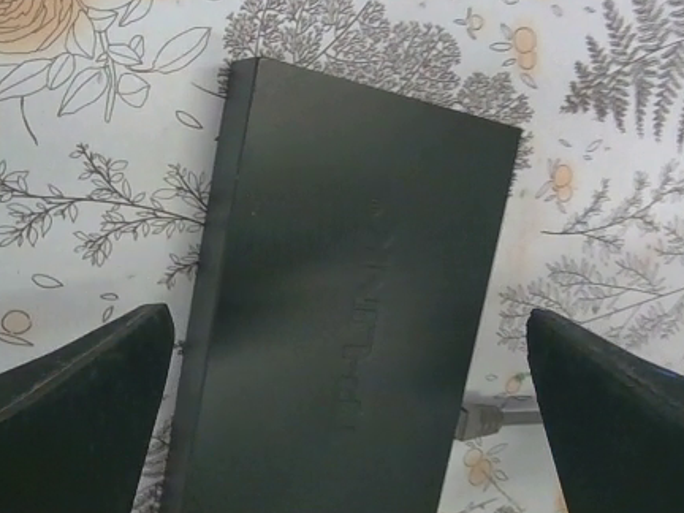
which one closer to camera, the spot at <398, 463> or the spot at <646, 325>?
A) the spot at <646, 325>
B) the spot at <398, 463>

B)

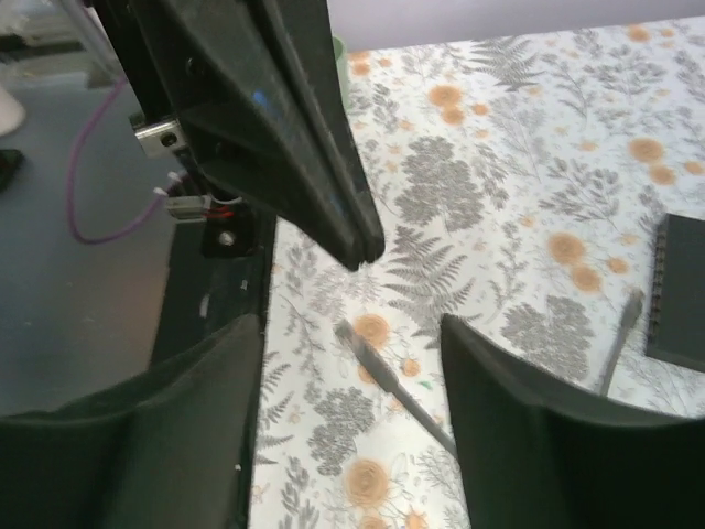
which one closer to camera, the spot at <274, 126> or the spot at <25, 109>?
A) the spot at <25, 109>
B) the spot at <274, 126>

B)

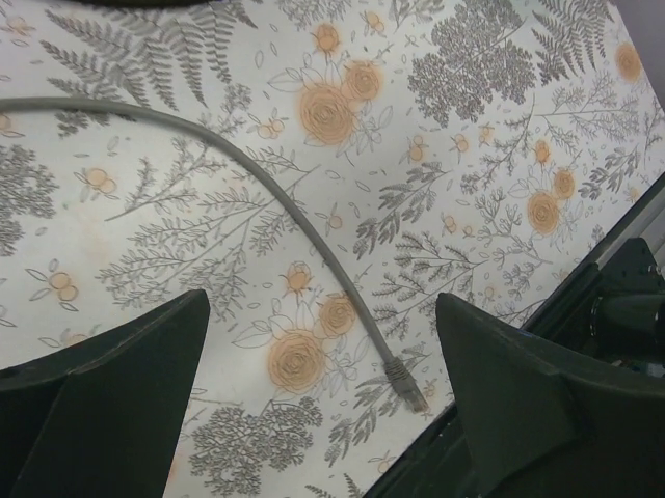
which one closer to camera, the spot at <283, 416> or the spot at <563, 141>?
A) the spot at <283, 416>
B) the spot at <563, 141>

A)

